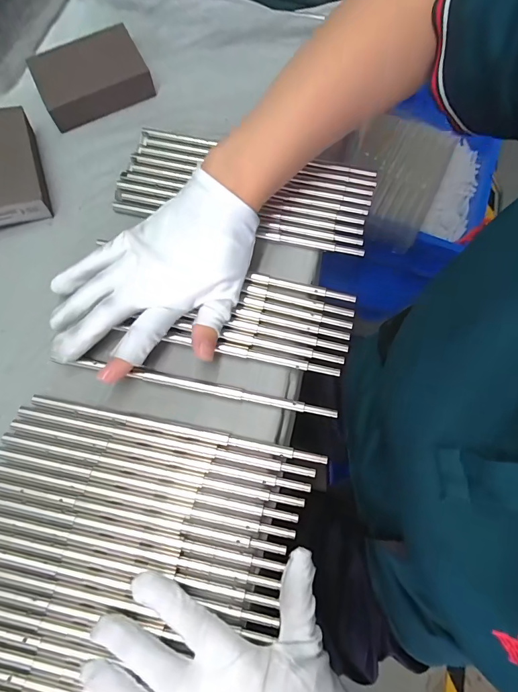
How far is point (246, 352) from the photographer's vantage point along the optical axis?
0.28 meters

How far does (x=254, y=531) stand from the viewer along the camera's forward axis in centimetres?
24.5

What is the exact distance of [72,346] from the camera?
10.45 inches

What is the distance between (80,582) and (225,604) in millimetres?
93

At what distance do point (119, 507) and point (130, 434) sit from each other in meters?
0.05

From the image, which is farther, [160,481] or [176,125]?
[176,125]

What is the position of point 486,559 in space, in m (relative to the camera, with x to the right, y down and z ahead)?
(0.105, 0.099, 0.173)

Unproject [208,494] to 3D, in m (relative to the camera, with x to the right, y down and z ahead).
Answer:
(-0.034, 0.099, 0.252)

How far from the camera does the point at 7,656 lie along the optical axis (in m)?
0.23

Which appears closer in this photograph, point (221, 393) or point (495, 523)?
point (495, 523)

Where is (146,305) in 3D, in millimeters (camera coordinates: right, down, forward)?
(-80, -29, 267)

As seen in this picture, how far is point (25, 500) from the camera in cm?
25.2

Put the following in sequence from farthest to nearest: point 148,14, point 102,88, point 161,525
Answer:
point 148,14
point 102,88
point 161,525

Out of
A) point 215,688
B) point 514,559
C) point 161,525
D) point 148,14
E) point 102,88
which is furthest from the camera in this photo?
point 148,14

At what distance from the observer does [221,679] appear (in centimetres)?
20.2

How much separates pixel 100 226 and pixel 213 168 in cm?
12.1

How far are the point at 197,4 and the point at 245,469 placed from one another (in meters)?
0.43

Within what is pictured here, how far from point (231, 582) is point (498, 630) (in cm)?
14.4

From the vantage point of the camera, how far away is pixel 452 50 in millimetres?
223

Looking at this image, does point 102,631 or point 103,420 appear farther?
point 103,420

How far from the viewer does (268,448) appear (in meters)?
0.26

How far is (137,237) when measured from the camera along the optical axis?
27.9 cm

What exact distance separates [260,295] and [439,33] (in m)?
0.20
